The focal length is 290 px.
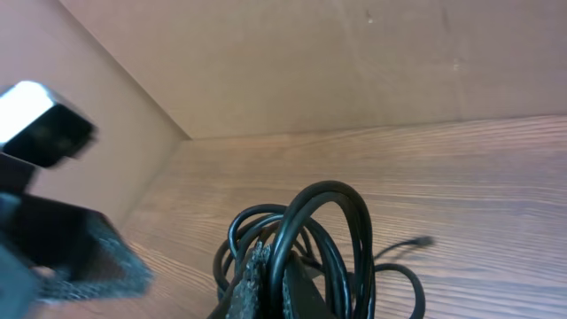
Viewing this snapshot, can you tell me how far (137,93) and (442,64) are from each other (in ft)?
2.817

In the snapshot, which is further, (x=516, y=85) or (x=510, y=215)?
(x=516, y=85)

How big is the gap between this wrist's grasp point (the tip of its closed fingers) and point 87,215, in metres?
0.187

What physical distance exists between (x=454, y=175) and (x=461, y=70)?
0.161 m

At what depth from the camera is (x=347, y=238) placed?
0.469 metres

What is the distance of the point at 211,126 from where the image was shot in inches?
34.55

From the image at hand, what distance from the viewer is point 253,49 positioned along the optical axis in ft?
1.856

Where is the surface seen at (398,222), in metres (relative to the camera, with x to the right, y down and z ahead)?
(0.180, 0.100, 0.441)

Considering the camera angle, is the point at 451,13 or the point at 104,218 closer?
the point at 104,218

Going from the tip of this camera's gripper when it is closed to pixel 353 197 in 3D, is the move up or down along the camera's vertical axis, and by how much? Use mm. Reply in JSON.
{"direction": "up", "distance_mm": 19}

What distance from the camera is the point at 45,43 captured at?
0.741 meters

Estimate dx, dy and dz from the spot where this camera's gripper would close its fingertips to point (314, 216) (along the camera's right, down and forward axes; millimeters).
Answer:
(63, 73, 435)

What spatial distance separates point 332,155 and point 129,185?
0.676m

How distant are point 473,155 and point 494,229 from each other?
12.7 centimetres

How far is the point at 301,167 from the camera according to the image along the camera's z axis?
63.2cm

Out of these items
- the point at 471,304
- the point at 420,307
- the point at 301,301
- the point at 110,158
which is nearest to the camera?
the point at 301,301

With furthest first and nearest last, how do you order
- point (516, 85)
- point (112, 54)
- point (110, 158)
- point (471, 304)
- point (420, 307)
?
point (110, 158)
point (112, 54)
point (516, 85)
point (420, 307)
point (471, 304)

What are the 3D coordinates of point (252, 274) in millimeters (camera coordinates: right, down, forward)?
(-7, 30, 73)

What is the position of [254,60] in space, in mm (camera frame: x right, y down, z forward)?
(-54, -199, 588)

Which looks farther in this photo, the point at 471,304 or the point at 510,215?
the point at 510,215

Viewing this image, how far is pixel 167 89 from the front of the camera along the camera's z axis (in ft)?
2.664

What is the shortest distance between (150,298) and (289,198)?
0.373m

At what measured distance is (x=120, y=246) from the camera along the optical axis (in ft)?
0.667

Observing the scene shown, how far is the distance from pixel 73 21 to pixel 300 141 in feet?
2.315

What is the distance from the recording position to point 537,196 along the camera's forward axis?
1.212 ft

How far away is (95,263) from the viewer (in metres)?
0.200

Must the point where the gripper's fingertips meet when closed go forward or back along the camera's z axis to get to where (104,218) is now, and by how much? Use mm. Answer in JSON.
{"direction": "forward", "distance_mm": 128}
